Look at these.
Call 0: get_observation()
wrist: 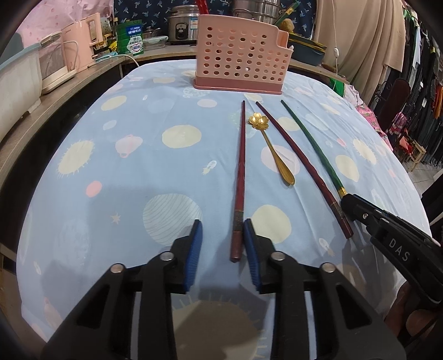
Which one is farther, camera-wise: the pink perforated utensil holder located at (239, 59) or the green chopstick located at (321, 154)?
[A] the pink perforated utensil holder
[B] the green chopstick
[A]

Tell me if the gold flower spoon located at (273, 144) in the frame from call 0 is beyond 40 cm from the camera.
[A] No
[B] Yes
[A]

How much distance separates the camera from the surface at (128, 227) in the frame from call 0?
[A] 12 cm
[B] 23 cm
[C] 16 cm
[A]

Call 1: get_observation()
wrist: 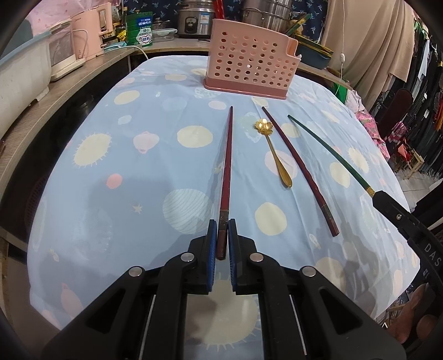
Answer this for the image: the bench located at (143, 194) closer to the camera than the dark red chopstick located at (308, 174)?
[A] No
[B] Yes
[B]

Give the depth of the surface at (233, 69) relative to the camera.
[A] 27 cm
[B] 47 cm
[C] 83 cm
[A]

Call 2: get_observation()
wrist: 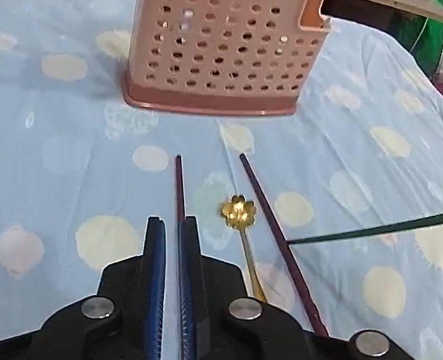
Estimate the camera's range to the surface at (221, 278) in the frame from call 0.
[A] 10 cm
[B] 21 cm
[A]

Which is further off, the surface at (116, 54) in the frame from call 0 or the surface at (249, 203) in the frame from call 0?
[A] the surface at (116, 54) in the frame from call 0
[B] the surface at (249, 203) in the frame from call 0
[A]

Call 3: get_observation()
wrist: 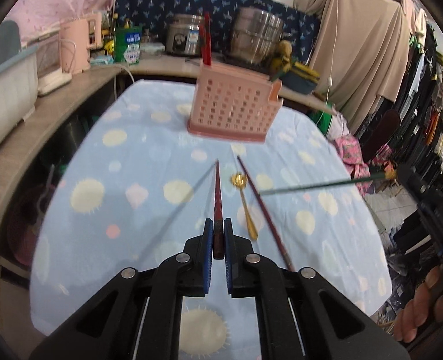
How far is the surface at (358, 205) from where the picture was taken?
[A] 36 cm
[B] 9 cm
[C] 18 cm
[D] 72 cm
[A]

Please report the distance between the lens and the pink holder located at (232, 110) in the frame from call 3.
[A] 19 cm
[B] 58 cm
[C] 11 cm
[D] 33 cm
[D]

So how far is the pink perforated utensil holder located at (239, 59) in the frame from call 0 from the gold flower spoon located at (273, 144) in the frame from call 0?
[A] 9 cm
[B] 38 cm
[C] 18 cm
[C]

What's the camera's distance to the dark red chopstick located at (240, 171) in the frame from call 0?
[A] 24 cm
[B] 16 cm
[B]

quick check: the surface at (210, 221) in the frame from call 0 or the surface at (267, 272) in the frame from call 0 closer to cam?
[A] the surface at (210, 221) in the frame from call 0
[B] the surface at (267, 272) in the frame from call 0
[B]

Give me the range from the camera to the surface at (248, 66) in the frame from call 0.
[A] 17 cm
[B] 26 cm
[B]

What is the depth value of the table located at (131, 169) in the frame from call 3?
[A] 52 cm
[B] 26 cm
[B]

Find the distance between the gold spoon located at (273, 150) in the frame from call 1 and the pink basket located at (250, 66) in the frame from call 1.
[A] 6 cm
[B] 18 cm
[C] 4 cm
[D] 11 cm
[B]

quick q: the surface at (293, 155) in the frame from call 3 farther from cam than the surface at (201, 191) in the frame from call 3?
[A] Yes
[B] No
[A]

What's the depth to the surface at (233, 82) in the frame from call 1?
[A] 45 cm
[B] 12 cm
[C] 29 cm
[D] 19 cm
[C]

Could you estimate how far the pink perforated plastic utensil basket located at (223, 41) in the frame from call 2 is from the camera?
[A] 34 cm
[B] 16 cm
[A]

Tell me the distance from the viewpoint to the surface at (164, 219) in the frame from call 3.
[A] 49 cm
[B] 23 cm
[B]

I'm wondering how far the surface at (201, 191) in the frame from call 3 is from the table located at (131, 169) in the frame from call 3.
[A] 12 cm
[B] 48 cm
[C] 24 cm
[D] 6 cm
[A]

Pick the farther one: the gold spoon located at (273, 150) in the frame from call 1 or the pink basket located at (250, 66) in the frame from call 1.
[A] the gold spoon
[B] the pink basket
[B]

